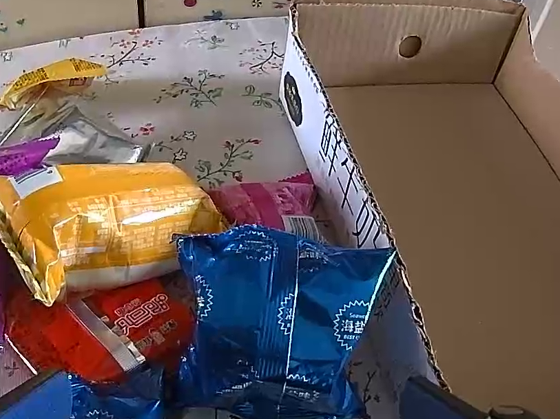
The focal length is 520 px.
Prompt: To look directly at the yellow snack packet near (80,226), should a person facing the camera head-on turn right or left?
Response: Right.

Prompt: Which way could the yellow snack packet near (80,226) slide in the image and risk hitting the blue snack packet near (283,304), right or left?
Response: Right.

